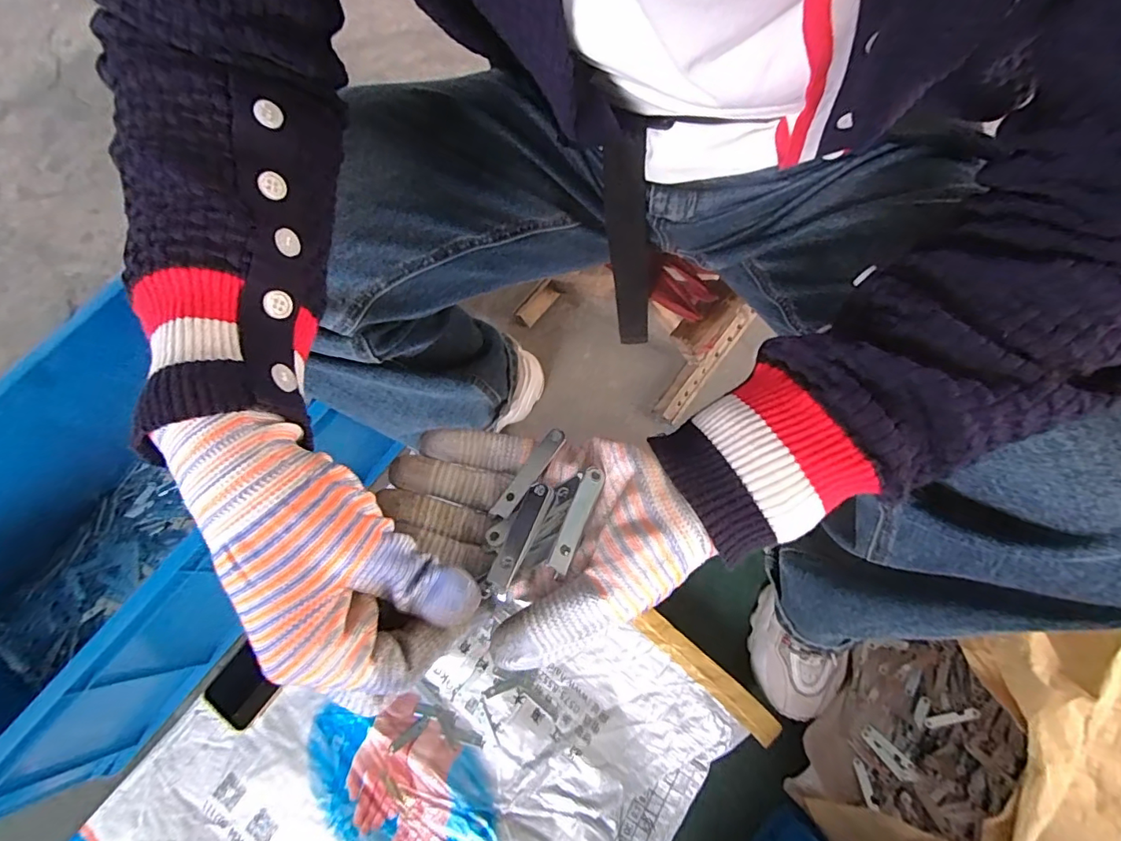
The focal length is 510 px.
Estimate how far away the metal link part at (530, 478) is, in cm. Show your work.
Edges: (559, 430), (498, 517)
Physical size ≈ 5.1 cm
Size in the image = √((559 - 498)² + (517 - 430)²) = 106 px
Distance from the camera = focal length × physical size / size in the image = 510 × 5.1 / 106 = 24.5 cm
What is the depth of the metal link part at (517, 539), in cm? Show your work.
Edges: (540, 483), (488, 595)
Physical size ≈ 5.3 cm
Size in the image = √((540 - 488)² + (595 - 483)²) = 123 px
Distance from the camera = focal length × physical size / size in the image = 510 × 5.3 / 123 = 22.0 cm
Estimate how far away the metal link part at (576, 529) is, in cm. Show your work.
Edges: (595, 467), (556, 577)
Physical size ≈ 5.2 cm
Size in the image = √((595 - 556)² + (577 - 467)²) = 117 px
Distance from the camera = focal length × physical size / size in the image = 510 × 5.2 / 117 = 22.7 cm
